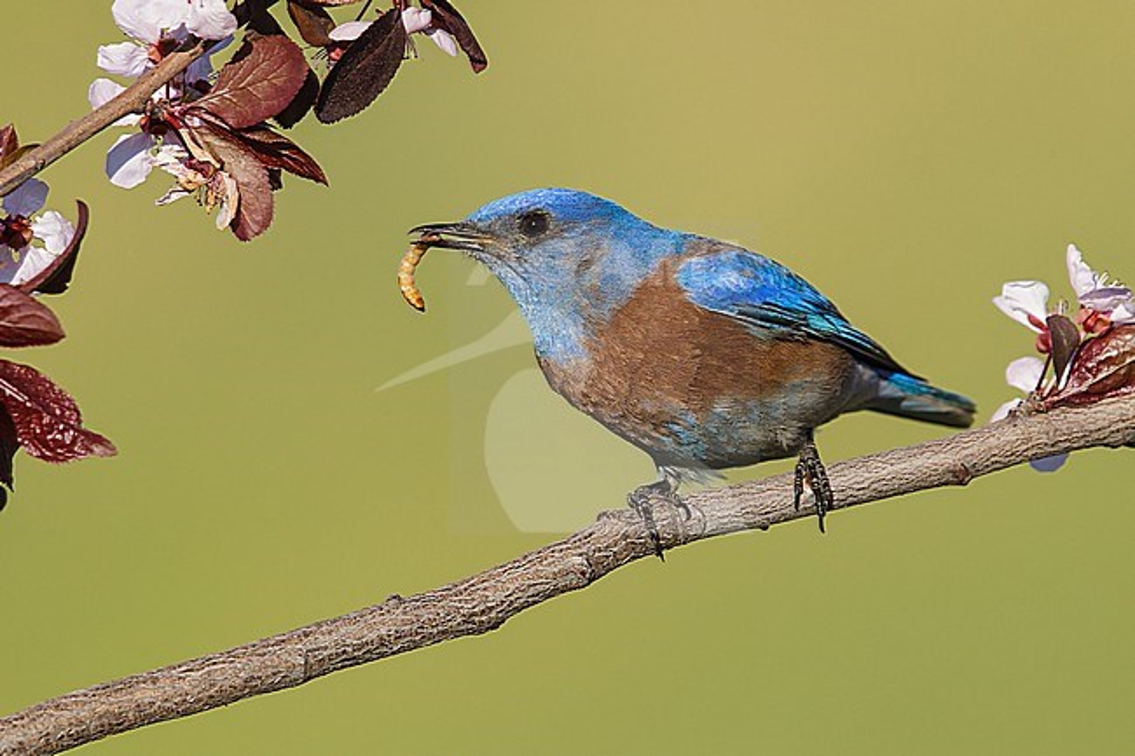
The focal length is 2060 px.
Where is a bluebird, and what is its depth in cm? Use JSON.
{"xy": [685, 341], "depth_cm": 62.7}
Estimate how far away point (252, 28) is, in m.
0.469
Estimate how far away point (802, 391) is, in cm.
65.9
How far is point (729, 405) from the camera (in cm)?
62.0
